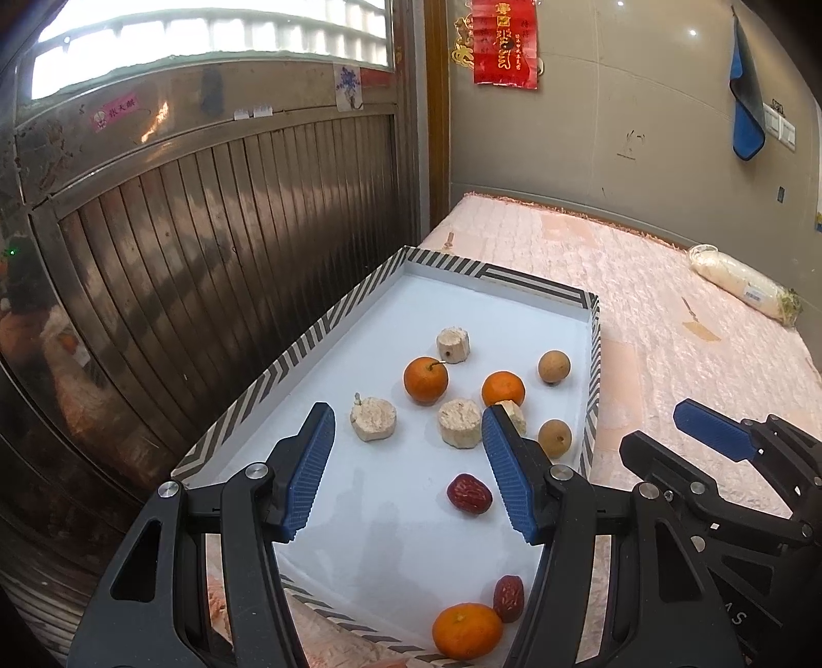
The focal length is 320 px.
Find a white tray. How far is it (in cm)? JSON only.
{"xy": [386, 553], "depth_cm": 15.0}
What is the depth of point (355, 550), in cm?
15.0
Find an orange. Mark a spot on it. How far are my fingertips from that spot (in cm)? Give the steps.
Where the fingertips would meet: pixel (405, 418), depth ~ 13.1 cm
Orange: pixel (501, 386), depth ~ 21.1 cm
Forward = object depth - fingertip depth = 21.1 - 13.1 = 8.0 cm
Right of the fingertips ~ 6.6 cm
Down from the fingertips ~ 0.0 cm
Straight-line distance = sqrt(forward**2 + right**2 + down**2) = sqrt(8.0**2 + 6.6**2 + 0.0**2) = 10.4 cm
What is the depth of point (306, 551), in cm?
14.8
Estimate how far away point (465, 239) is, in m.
0.459
